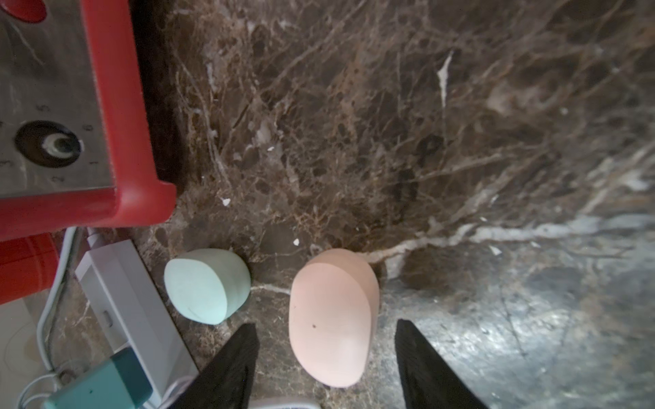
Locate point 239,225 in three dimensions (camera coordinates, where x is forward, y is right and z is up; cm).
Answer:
(15.1, -5.7, -1.4)

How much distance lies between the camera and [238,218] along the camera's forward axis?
5.91 inches

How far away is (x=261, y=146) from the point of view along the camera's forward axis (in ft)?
0.435

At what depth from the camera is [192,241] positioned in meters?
0.175

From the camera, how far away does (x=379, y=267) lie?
0.377ft

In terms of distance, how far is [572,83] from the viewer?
0.247 ft

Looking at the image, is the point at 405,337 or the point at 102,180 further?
the point at 102,180

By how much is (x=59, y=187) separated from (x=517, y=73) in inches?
7.92

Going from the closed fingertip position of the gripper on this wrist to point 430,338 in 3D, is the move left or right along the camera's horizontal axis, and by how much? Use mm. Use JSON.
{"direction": "right", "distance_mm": 49}

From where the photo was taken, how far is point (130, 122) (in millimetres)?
126

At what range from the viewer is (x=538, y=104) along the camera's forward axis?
0.080 meters

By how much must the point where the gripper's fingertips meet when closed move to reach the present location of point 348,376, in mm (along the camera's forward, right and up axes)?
(8, 9, -23)

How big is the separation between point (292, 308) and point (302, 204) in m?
0.050

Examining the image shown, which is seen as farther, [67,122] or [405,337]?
[67,122]

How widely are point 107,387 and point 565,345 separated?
0.870ft

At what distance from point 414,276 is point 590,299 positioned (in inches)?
2.35

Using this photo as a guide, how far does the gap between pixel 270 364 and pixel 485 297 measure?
0.143m

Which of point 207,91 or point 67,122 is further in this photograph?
point 207,91

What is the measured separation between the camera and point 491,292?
9.6 cm

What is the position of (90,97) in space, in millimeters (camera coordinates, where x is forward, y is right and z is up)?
(117, -121, 51)

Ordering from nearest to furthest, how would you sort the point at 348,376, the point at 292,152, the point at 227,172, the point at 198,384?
the point at 198,384, the point at 348,376, the point at 292,152, the point at 227,172

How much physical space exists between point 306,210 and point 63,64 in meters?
0.133

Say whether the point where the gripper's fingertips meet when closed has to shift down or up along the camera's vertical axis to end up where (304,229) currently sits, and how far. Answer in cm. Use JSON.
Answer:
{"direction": "up", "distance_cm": 3.7}

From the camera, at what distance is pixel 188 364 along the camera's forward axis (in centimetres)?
19.9

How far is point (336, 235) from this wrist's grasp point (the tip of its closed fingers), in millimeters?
44

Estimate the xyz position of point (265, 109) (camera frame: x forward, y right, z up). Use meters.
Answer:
(0.127, -0.034, 0.048)

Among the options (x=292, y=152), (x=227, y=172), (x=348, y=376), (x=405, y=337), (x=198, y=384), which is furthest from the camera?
(x=227, y=172)
